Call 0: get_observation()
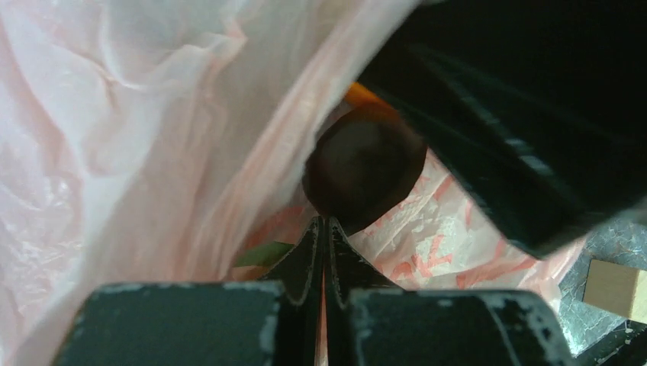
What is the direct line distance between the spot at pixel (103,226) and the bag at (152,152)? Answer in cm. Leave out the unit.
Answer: 4.2
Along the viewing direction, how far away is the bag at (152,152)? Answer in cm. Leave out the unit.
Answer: 15.9
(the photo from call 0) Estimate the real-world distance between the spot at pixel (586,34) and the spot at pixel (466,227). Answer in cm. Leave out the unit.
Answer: 10.5
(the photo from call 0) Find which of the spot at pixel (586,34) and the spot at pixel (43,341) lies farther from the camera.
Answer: spot at pixel (43,341)
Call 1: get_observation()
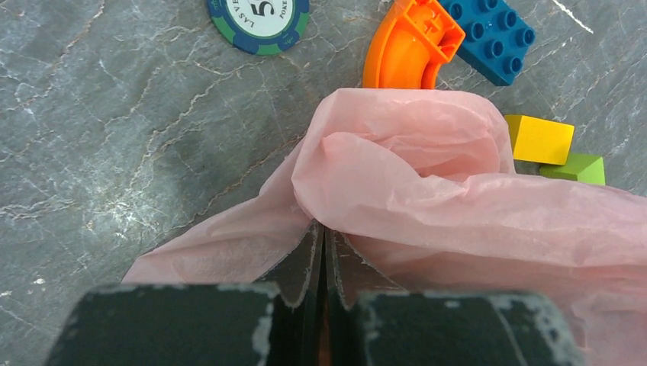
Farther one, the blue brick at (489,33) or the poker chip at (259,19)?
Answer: blue brick
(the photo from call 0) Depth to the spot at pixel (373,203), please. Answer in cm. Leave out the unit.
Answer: 13.7
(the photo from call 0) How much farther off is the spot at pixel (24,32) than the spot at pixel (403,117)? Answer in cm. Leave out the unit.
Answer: 6.1
